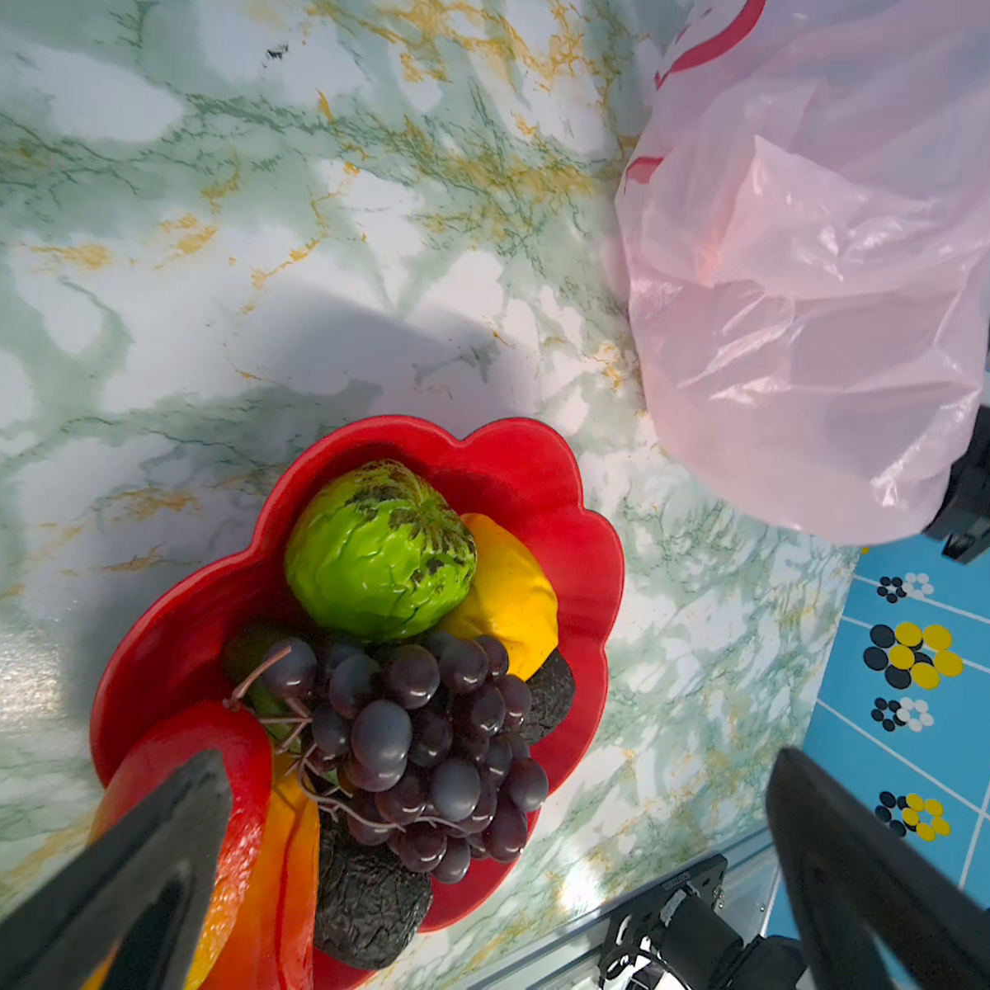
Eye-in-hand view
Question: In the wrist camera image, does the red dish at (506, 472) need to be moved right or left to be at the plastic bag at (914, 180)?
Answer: Right

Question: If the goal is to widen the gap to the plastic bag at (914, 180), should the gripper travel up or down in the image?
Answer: Down

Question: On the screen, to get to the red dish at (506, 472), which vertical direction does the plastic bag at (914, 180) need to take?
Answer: Down

